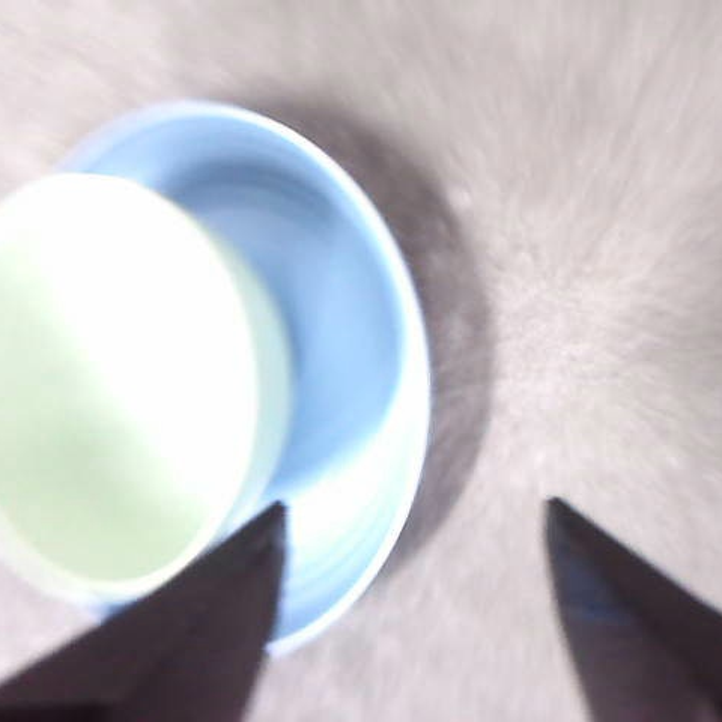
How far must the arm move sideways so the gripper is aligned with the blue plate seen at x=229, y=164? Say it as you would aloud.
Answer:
Left sixty-five millimetres.
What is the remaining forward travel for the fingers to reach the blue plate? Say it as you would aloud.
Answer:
One hundred forty-four millimetres.
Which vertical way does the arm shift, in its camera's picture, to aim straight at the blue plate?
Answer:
Up.
